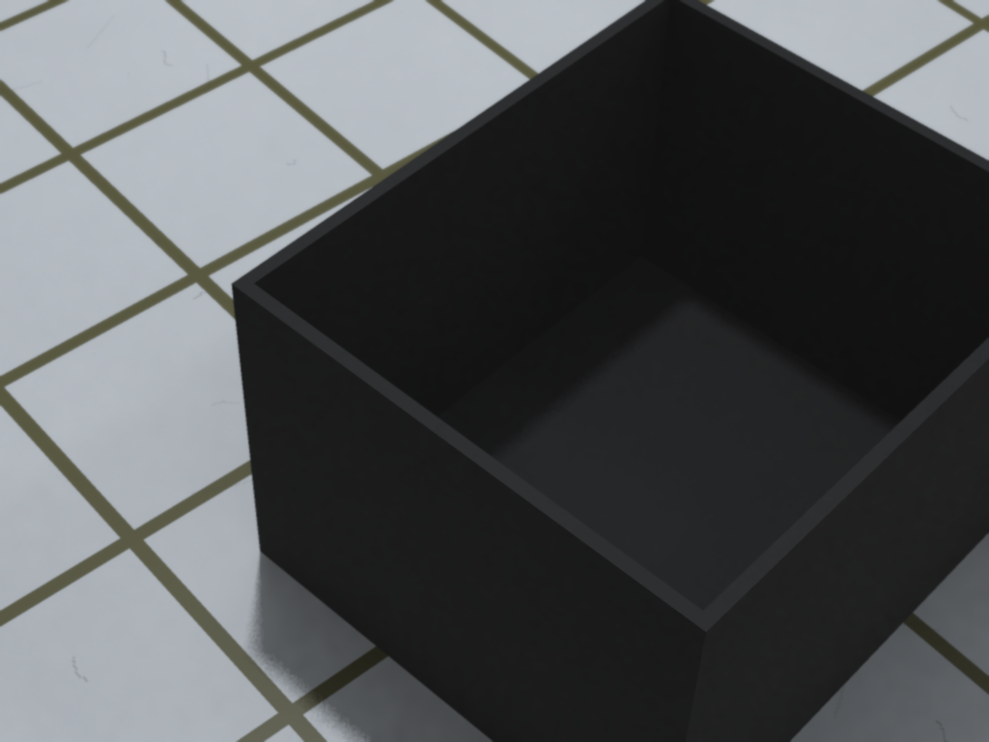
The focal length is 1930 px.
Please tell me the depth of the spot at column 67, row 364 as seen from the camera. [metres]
0.432 m.
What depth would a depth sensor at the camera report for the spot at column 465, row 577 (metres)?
0.340 m.
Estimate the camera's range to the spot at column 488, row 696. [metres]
0.360 m.
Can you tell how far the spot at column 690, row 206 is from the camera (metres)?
0.433 m.
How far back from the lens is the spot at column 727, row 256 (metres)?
0.433 m.
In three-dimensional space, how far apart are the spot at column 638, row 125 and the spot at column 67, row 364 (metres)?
0.137 m.
